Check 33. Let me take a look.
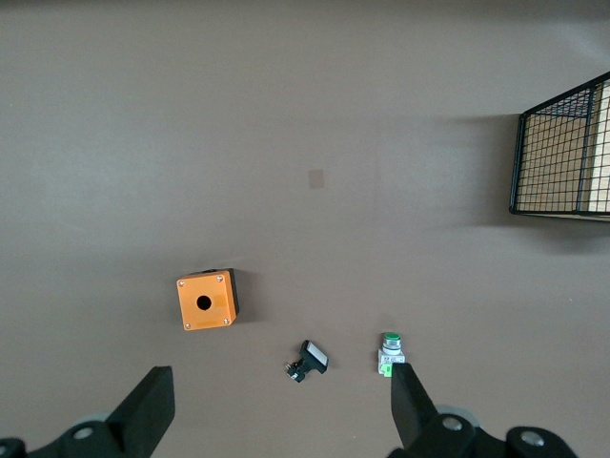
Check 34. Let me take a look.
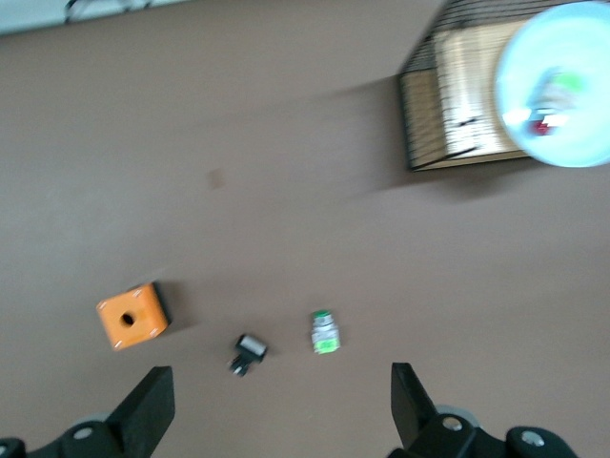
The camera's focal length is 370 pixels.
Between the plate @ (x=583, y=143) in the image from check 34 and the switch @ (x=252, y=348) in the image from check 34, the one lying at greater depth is the switch.
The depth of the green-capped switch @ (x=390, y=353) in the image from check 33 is 22.7 inches.
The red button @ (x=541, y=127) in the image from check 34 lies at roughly 17.0 inches from the camera.
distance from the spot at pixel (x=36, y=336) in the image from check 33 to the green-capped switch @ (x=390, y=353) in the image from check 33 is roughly 22.9 inches
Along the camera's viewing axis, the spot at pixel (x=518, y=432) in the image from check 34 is 3.9 inches out.
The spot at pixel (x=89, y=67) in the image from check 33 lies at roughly 22.7 inches from the camera.
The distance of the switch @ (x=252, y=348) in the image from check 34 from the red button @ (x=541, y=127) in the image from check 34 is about 19.9 inches.
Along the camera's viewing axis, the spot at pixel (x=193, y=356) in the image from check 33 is 24.0 inches out.
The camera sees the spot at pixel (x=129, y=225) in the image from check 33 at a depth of 23.4 inches.
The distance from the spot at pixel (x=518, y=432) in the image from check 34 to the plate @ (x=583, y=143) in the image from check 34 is 18.2 inches.
